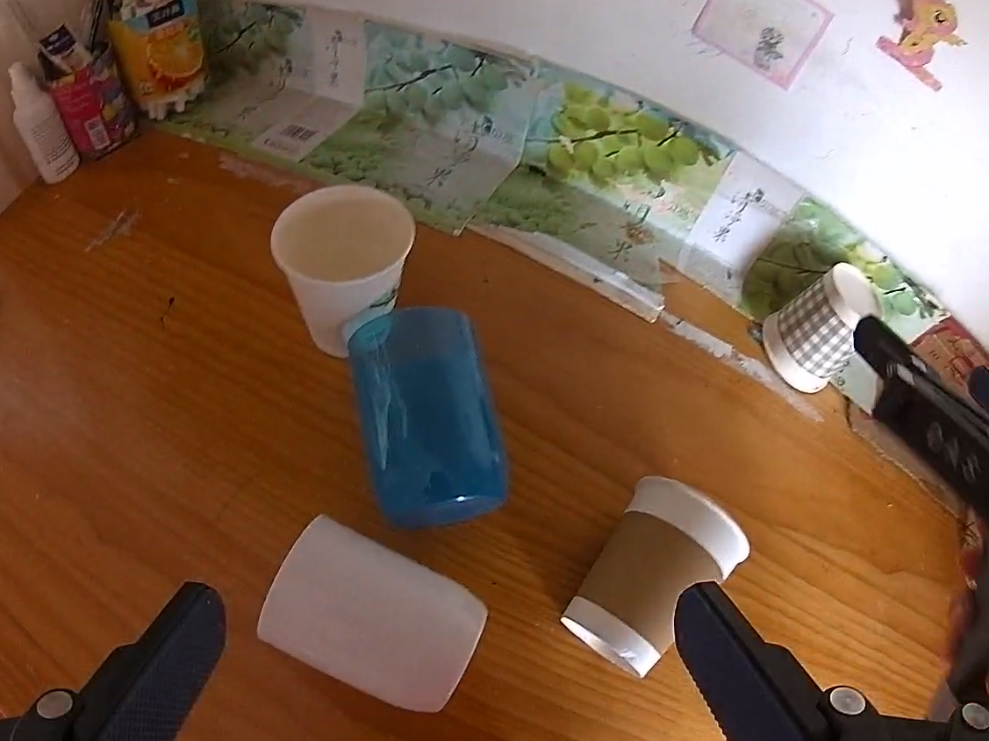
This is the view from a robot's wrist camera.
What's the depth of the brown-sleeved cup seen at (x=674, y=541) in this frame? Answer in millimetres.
227
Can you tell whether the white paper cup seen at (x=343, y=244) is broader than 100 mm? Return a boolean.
false
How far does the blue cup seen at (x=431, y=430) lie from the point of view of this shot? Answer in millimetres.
248
